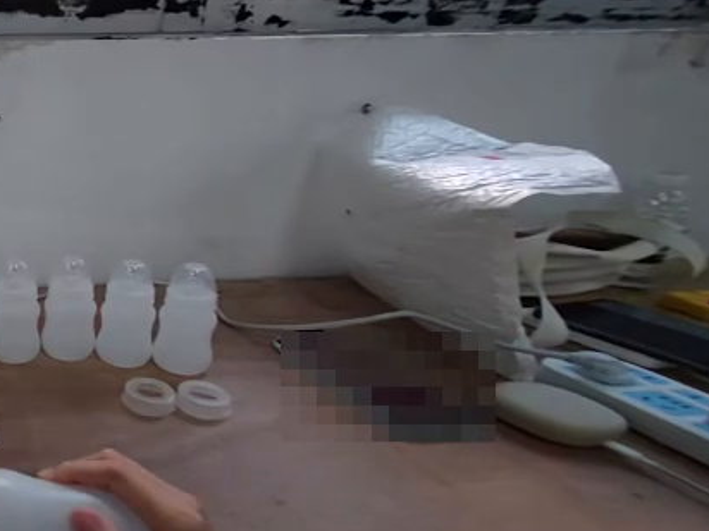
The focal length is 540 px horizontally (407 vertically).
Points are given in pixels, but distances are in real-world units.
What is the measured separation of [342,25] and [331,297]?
46.6 centimetres

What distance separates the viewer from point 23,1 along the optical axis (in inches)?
21.10

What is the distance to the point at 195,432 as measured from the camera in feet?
1.655

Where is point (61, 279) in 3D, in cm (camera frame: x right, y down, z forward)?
(-21.8, 3.0, 50.1)

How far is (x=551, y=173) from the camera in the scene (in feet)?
2.145

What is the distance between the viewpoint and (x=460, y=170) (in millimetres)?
675

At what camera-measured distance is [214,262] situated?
0.822 m

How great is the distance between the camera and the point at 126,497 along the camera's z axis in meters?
0.295

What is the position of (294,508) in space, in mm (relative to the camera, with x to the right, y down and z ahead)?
(-34, 216, 462)

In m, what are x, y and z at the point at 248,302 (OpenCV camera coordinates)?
(-0.096, 0.067, 0.783)

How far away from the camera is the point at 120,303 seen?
0.534m

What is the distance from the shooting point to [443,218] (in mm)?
658

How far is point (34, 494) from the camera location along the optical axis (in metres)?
0.273
